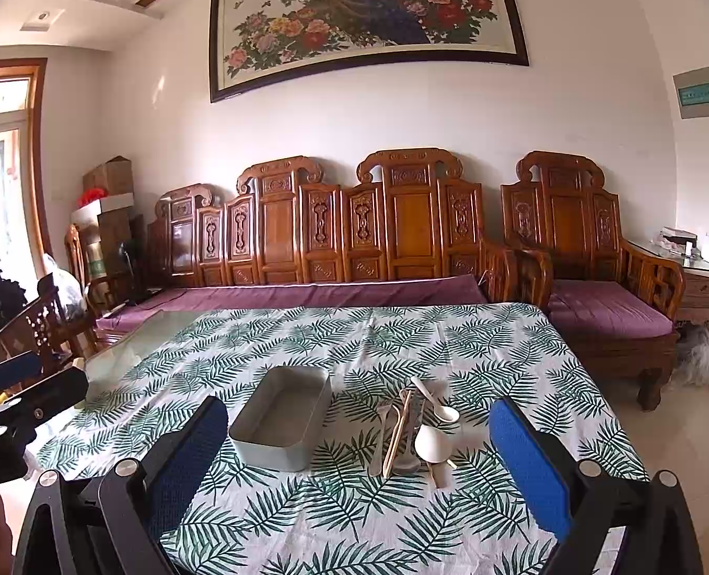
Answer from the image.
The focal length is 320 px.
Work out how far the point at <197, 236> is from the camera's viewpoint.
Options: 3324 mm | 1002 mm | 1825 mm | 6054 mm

1825 mm

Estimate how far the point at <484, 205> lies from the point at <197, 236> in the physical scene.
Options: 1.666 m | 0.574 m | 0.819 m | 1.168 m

1.666 m

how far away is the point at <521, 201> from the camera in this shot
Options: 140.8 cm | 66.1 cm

140.8 cm

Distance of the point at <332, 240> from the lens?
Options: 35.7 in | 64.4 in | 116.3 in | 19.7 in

64.4 in

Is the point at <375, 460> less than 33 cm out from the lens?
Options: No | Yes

No

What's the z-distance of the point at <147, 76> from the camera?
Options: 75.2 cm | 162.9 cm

162.9 cm

